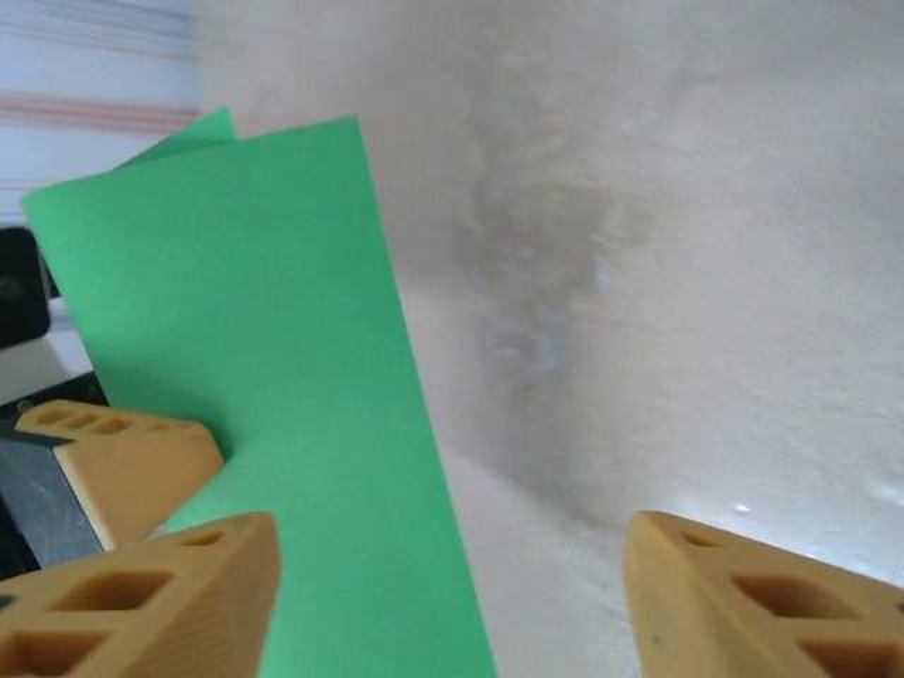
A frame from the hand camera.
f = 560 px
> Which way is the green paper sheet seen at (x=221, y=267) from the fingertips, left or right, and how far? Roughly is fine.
That's 64 mm left.
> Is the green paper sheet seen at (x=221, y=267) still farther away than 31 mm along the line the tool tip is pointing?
yes
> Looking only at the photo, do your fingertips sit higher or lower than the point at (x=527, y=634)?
The fingertips are higher in the photo.
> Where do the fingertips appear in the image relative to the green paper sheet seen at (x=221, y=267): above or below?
In the image, the fingertips are below the green paper sheet seen at (x=221, y=267).
